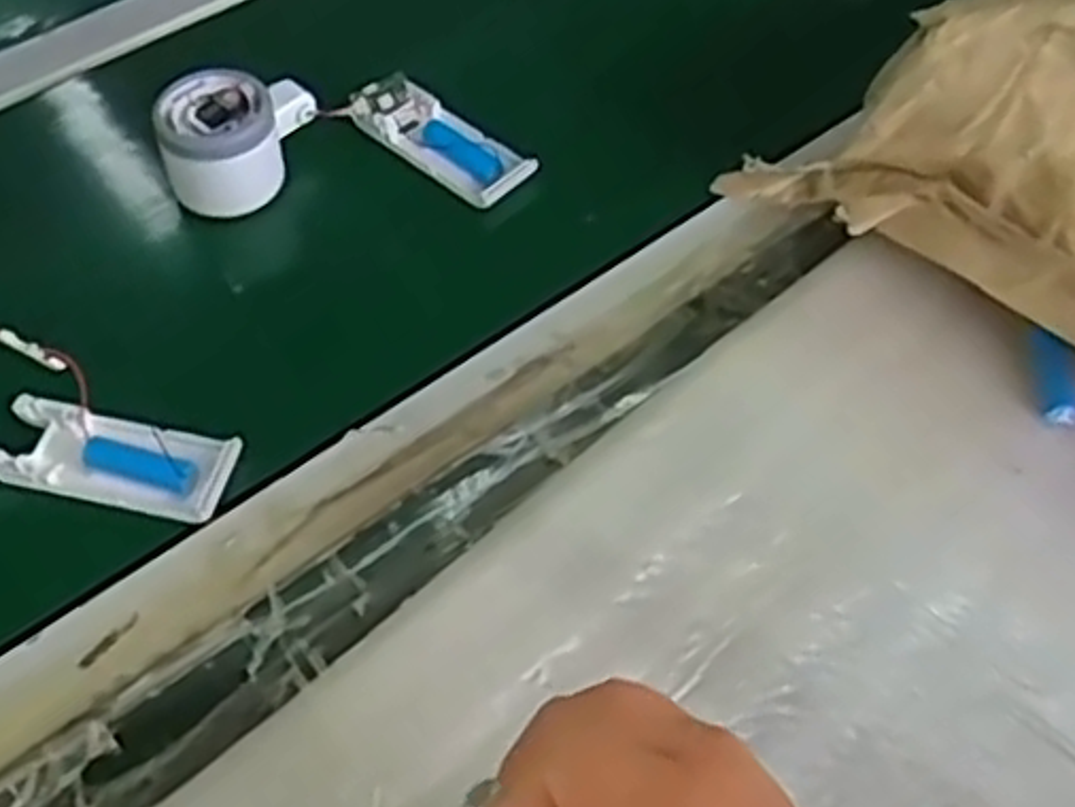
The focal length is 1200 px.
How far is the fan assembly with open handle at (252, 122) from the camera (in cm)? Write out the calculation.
Opposite edges: (159, 158), (536, 158)
True size ≈ 19.6 cm
Apparent size = 536 − 159 = 377 px
Depth = focal length × true size ÷ apparent size = 1200 × 19.6 ÷ 377 = 62.4 cm
